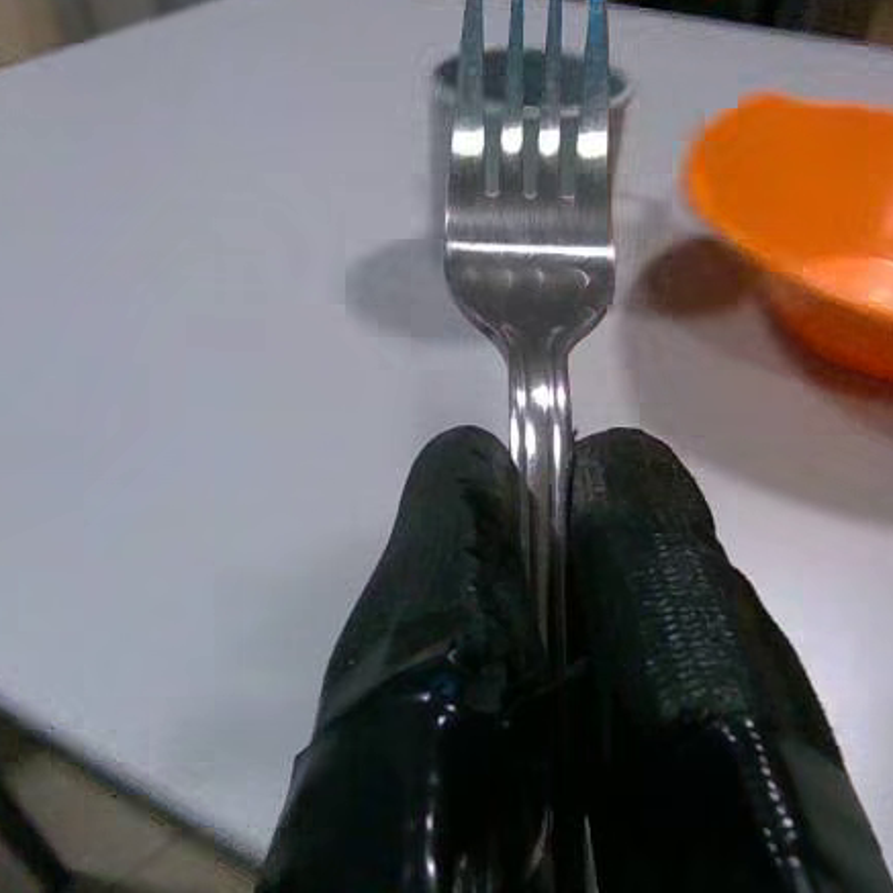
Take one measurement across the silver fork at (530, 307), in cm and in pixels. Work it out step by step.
True size ≈ 2.1 cm
Edges: (460, 307), (607, 307)
Size in pixels = 607 - 460 = 147 px
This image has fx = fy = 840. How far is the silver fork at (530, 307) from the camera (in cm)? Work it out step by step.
Distance from the camera = focal length * true size / size in pixels = 840 * 2.1 / 147 = 12.0 cm
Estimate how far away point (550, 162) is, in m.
0.125
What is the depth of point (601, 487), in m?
0.082
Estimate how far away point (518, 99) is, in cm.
12.5
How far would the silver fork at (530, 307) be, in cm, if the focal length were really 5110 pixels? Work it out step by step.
Distance from the camera = focal length * true size / size in pixels = 5110 * 2.1 / 147 = 73.0 cm
